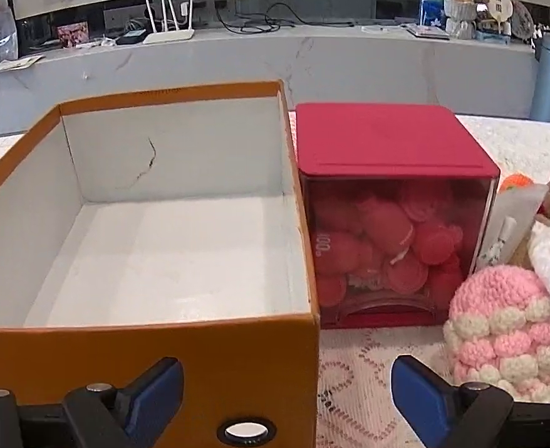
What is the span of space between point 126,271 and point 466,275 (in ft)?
0.878

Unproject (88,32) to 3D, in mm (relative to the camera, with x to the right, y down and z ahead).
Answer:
(-829, -857, 1852)

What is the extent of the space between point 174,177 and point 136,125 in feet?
0.216

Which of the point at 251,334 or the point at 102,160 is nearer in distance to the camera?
the point at 251,334

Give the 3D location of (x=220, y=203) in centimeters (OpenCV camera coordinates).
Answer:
(-5.4, -2.0, 46.5)

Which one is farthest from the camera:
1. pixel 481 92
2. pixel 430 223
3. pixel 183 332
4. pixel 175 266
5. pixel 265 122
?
pixel 481 92

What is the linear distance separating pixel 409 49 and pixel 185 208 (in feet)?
4.840

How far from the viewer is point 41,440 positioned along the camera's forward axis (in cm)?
8.5

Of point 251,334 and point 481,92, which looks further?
point 481,92

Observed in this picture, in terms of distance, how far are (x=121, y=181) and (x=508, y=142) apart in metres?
0.500

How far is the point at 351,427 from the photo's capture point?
10.35 inches

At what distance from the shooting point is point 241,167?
45.8cm

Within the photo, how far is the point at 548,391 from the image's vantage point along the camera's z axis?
0.739 ft

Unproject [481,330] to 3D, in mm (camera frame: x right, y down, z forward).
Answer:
(122, 62, 255)

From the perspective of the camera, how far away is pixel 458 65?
1.663 metres

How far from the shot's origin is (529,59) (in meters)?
1.615

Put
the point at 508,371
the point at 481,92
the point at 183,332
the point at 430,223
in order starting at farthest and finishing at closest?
the point at 481,92 → the point at 430,223 → the point at 508,371 → the point at 183,332

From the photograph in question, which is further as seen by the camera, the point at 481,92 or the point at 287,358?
the point at 481,92

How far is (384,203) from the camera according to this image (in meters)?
0.270

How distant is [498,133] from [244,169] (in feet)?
1.268

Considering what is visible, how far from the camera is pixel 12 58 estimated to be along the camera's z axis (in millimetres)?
1828

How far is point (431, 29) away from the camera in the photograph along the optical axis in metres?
1.738

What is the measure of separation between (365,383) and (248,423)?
4.43 inches
